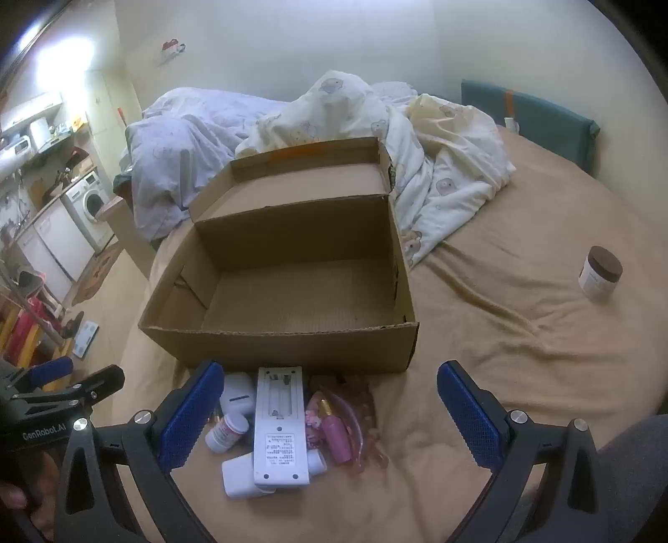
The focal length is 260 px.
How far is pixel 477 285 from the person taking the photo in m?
0.30

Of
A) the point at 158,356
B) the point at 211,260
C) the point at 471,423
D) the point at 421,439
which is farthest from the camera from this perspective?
the point at 211,260

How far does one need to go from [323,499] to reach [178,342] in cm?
21.3

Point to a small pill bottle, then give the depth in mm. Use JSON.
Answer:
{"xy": [224, 435], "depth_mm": 206}

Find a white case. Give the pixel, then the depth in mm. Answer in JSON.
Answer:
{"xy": [236, 397], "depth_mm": 240}

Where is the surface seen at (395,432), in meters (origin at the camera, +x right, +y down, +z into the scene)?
(0.060, 0.135, 0.210)

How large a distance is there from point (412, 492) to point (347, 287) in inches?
10.21

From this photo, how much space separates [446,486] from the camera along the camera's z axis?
0.16m

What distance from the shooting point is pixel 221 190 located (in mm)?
411

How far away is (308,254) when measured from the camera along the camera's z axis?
376mm

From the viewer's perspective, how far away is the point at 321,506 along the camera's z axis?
170 millimetres

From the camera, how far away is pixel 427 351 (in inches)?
10.38

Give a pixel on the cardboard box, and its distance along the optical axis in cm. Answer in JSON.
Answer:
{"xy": [292, 346], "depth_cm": 21.2}

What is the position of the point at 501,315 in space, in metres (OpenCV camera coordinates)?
(0.209, 0.032, 0.267)

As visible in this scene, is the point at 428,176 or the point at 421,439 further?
the point at 428,176

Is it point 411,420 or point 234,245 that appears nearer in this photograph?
point 411,420

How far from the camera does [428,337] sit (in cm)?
27.6

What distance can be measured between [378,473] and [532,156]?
1.00 meters

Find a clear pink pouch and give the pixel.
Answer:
[364,421]

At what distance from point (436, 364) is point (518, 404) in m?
0.10

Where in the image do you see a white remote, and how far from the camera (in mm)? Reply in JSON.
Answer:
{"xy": [279, 435], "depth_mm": 191}

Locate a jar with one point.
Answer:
(599, 272)

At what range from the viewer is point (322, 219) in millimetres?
326
